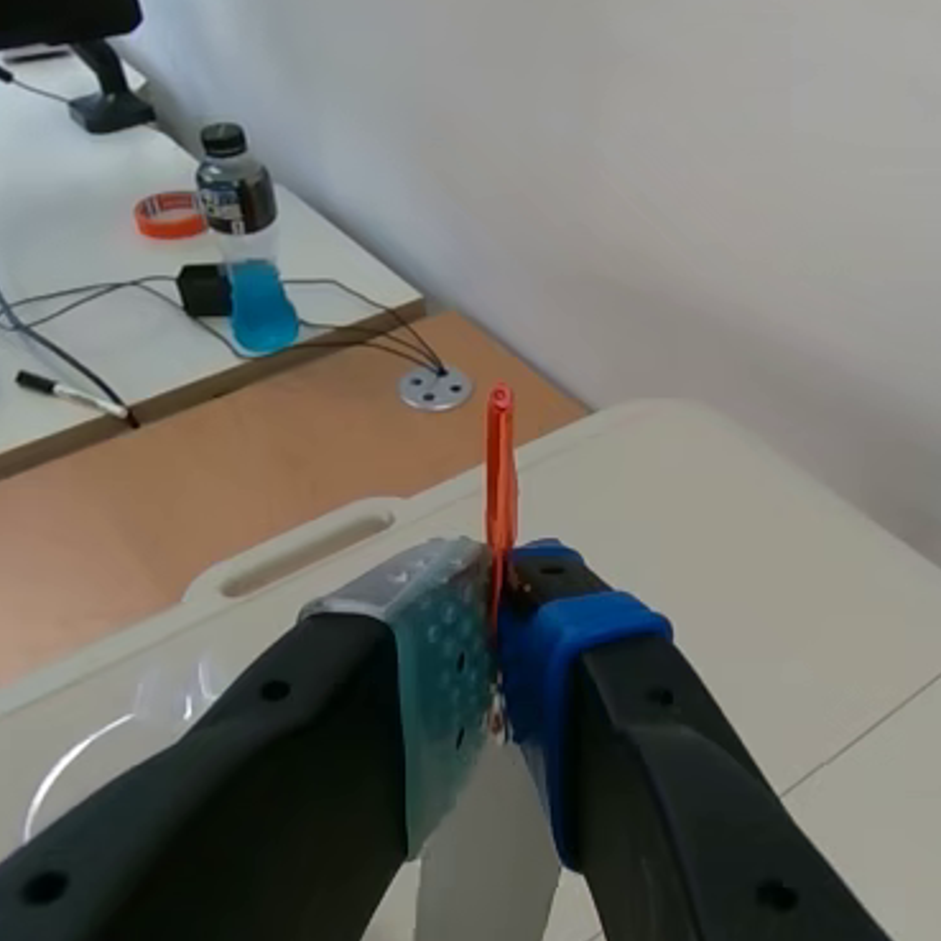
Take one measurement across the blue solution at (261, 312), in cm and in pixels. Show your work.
Actual size ≈ 9.1 cm
Endpoints: (245, 263), (274, 350)
Apparent size = √((274 − 245)² + (350 − 263)²) = 92 px
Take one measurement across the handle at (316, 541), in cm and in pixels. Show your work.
Actual size ≈ 13.1 cm
Endpoints: (185, 601), (401, 503)
Apparent size = √((401 − 185)² + (601 − 503)²) = 237 px
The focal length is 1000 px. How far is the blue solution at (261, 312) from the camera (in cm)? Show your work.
Distance from the camera = focal length × actual size ÷ apparent size = 1000 × 9.1 ÷ 92 = 98.9 cm
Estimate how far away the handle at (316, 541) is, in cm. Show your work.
Distance from the camera = focal length × actual size ÷ apparent size = 1000 × 13.1 ÷ 237 = 55.3 cm
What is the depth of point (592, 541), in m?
0.565
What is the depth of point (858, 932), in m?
0.064
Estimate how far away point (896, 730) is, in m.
0.482
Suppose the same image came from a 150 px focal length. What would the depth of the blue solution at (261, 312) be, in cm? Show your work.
Distance from the camera = focal length × actual size ÷ apparent size = 150 × 9.1 ÷ 92 = 14.8 cm
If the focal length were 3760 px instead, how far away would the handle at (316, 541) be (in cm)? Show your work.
Distance from the camera = focal length × actual size ÷ apparent size = 3760 × 13.1 ÷ 237 = 207.8 cm
